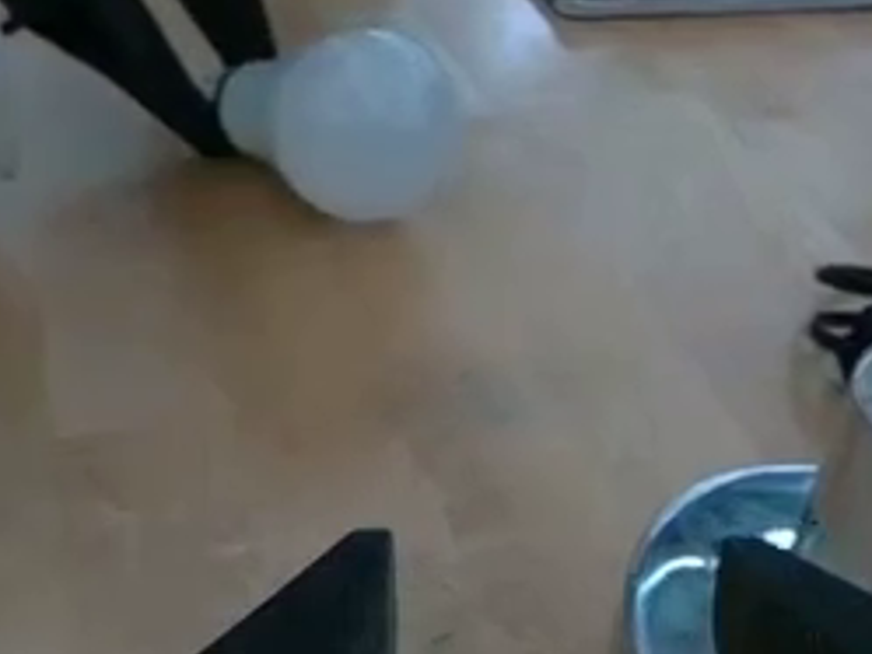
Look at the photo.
Operator: the white lightbulb how wide
Use inches. Digits only.
Robot: 2.4
